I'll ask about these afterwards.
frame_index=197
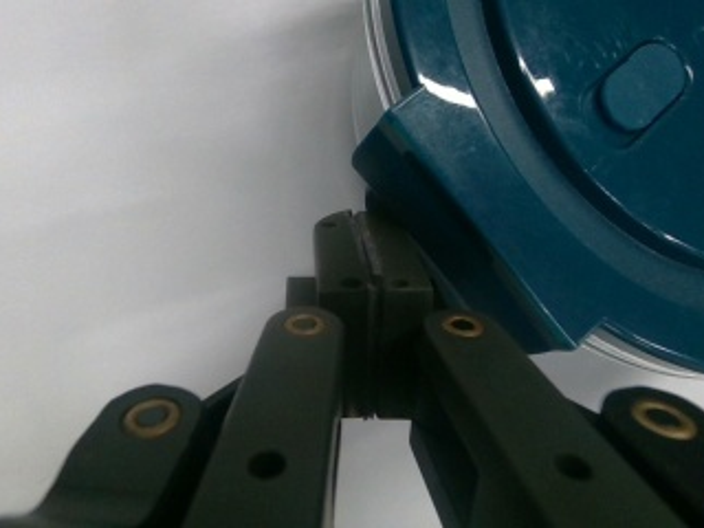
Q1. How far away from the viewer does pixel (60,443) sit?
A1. 0.110 m.

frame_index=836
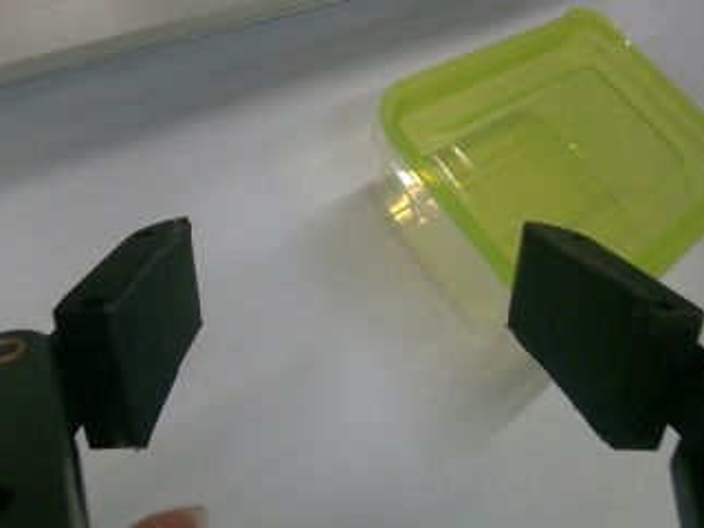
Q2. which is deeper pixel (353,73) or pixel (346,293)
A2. Pixel (353,73).

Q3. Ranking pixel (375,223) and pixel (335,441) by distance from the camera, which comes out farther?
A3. Pixel (375,223).

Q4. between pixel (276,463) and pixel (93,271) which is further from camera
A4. Pixel (276,463).

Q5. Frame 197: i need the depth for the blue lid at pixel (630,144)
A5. 0.097 m.

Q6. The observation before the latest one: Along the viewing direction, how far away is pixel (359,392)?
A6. 0.088 m.

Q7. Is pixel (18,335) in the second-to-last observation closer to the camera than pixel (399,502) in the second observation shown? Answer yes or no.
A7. Yes.

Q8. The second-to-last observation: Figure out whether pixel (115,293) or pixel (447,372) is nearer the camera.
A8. Pixel (447,372).

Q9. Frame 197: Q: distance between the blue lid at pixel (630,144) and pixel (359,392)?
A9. 0.072 m.

